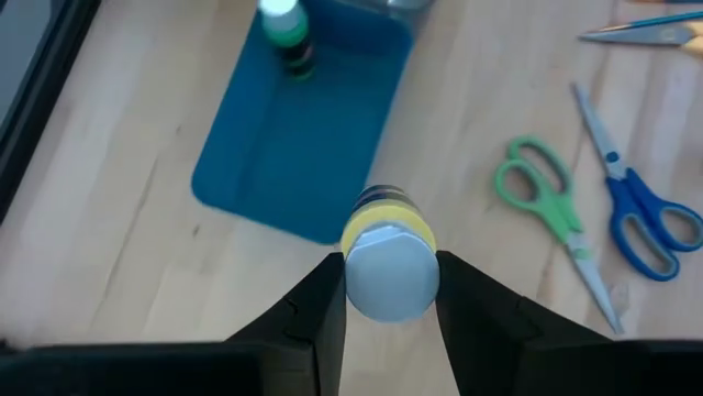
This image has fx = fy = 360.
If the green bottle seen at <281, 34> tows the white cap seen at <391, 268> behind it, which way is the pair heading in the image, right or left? left
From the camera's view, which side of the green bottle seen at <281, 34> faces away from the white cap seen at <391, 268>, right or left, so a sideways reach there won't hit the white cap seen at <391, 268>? left
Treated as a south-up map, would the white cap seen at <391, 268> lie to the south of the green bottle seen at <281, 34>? no
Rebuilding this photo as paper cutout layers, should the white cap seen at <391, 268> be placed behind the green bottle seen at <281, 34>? no
